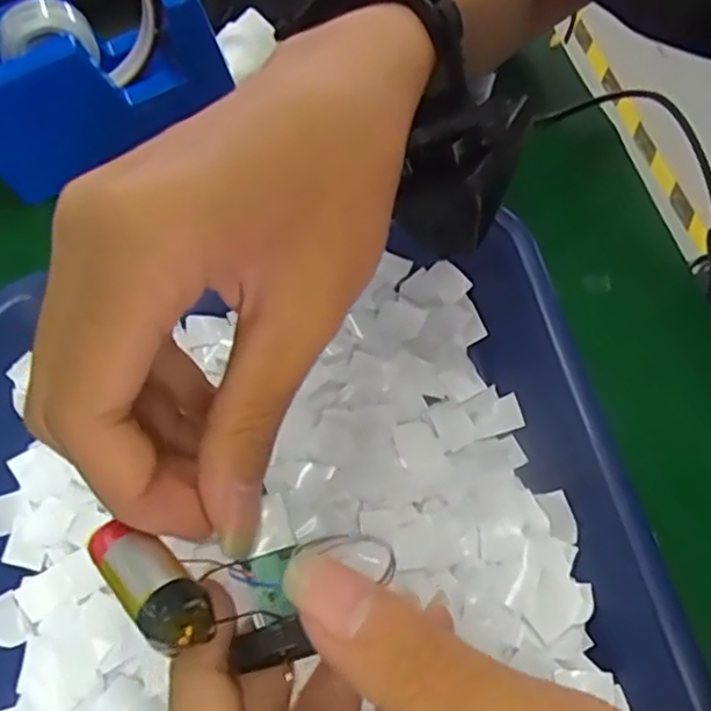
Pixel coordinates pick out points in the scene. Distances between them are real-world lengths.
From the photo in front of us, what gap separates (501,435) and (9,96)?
268 mm

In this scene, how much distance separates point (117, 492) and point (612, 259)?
268 millimetres

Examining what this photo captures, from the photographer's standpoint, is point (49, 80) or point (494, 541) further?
point (49, 80)

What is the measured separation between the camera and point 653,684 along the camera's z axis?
233 millimetres

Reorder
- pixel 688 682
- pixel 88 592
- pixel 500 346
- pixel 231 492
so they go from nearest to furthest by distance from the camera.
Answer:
pixel 231 492
pixel 688 682
pixel 88 592
pixel 500 346

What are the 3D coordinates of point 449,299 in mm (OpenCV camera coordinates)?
(43, -26, 319)

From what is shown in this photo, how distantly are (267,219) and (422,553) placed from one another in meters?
0.156

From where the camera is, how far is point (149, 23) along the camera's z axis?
12.66 inches

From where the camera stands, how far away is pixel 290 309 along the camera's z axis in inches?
6.39

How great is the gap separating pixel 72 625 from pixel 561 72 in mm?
395

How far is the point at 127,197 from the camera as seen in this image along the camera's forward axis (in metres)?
0.133

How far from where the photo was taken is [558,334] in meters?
0.277

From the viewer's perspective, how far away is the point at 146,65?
33.8 centimetres

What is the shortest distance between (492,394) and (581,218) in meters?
0.116

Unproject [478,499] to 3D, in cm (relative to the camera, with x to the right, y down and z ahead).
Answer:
(4.8, 5.6, 26.9)

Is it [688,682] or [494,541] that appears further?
[494,541]

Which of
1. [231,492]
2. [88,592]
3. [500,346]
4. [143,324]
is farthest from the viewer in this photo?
[500,346]

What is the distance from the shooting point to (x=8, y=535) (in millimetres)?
257

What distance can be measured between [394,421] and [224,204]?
0.534 ft

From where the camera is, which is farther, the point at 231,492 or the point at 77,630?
the point at 77,630

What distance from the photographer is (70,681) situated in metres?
0.237

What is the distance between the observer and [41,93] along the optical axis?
31.1cm

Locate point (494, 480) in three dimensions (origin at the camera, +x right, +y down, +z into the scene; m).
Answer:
(0.055, 0.050, 0.274)
